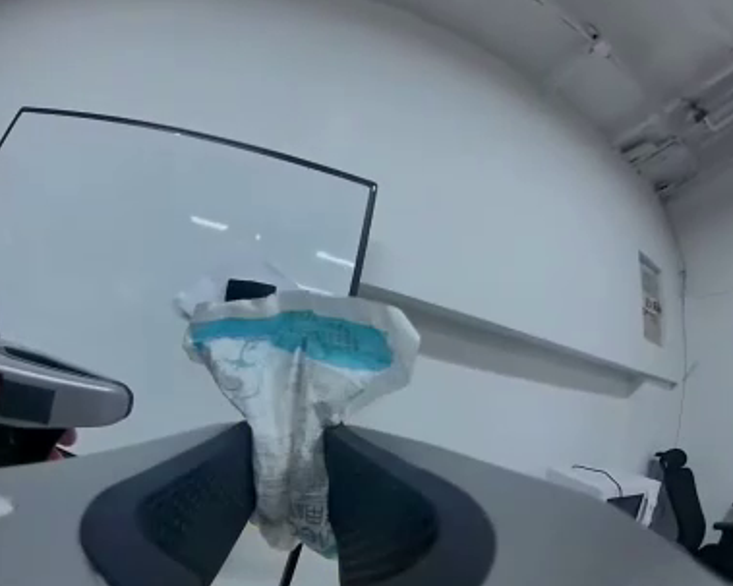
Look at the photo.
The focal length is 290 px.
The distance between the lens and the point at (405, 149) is 1.077 metres.
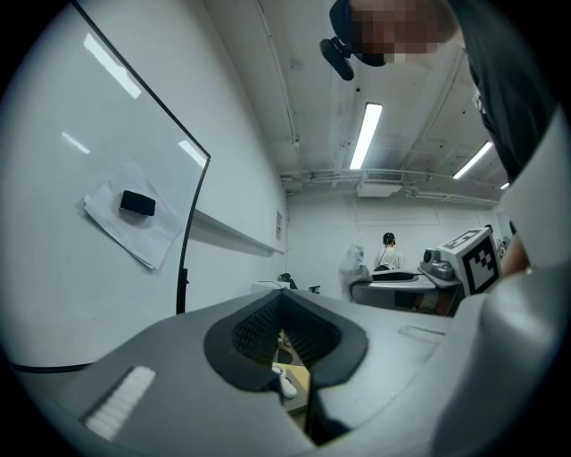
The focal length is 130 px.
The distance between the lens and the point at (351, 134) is 1.962 metres.
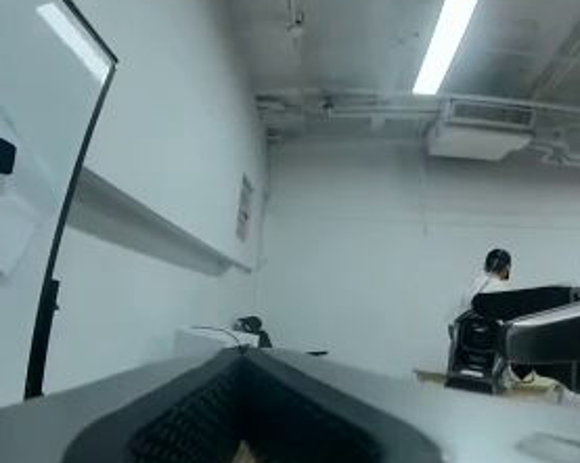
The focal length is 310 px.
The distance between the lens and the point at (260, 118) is 3.243 metres.
